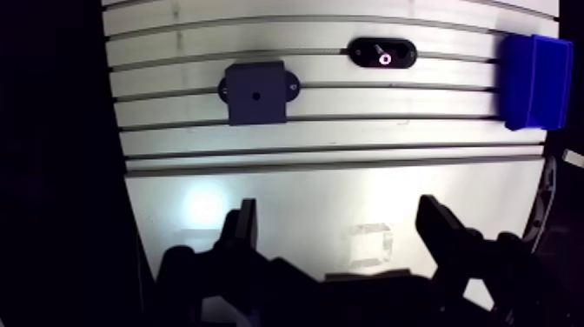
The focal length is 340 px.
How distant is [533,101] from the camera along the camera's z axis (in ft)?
1.589

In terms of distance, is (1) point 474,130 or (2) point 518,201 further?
(2) point 518,201

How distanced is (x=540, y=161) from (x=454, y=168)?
22.1 cm

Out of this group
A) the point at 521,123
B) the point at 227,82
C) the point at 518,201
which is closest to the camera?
the point at 227,82

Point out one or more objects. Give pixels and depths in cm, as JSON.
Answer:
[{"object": "blue bin", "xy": [530, 82], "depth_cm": 39.9}, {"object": "grey-blue block", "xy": [255, 90], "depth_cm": 41.1}, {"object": "black oval holder", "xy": [383, 54], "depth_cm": 42.2}, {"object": "slotted table", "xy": [304, 174], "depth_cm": 52.5}]

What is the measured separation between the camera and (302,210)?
1.809ft

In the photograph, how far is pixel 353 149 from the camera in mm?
522

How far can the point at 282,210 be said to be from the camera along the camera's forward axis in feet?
1.807

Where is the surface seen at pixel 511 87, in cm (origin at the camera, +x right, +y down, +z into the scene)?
(39.1, -13.4, 45.1)

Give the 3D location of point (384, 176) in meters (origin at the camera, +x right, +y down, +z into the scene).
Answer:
(0.172, 0.015, 0.526)

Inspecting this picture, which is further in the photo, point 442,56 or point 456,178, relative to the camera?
point 456,178

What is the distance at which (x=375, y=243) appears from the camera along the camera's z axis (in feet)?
1.901

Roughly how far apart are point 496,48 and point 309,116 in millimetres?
347

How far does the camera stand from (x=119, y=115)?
489mm

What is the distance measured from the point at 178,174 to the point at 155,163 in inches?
1.78

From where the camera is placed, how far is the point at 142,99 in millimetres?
484

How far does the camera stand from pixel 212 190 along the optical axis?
532 mm

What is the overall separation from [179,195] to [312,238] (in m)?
0.240
